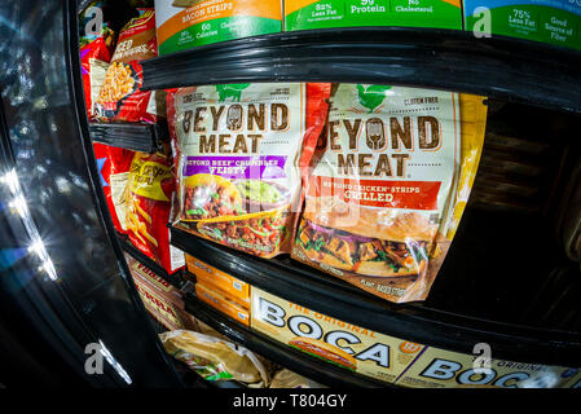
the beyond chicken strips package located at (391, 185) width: 6.7 in
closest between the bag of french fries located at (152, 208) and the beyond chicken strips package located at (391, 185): the beyond chicken strips package
